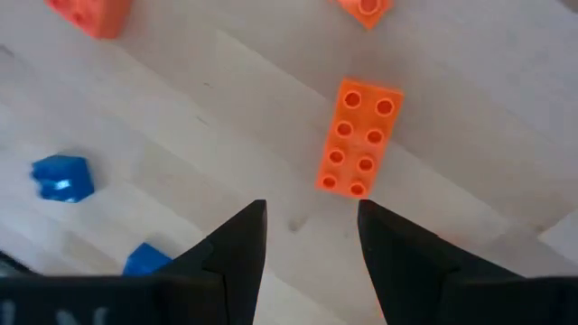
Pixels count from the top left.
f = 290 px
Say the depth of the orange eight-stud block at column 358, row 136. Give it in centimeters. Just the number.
15.8
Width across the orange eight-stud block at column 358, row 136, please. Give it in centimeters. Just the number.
3.1
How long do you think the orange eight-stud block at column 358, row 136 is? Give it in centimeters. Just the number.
6.4
